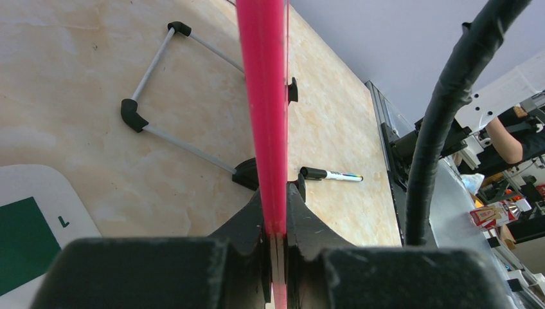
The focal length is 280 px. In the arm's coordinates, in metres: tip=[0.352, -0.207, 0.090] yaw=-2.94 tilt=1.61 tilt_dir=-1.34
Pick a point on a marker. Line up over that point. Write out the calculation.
Marker: pixel (315, 174)
Spot straight below the gripper: (207, 241)
Gap right in the image: about 0.119 m
Gap up in the image: about 0.120 m
Image right, in the arm's axes = (cos(yaw), sin(yaw)) = (cos(-2.94), sin(-2.94)) = (-0.980, -0.200)
Image up, in the arm's axes = (-sin(yaw), cos(yaw)) = (0.200, -0.980)
Move = gap right * image right + gap up * image up = 0.119 * (-0.980, -0.200) + 0.120 * (0.200, -0.980) = (-0.093, -0.141) m
Goal = tip + move = (0.352, -0.207) + (-0.093, -0.141) = (0.259, -0.348) m
Distance to move = sqrt((-0.093)^2 + (-0.141)^2) = 0.169 m
Already lined up (within 0.02 m)? 0.169 >= 0.02, so no
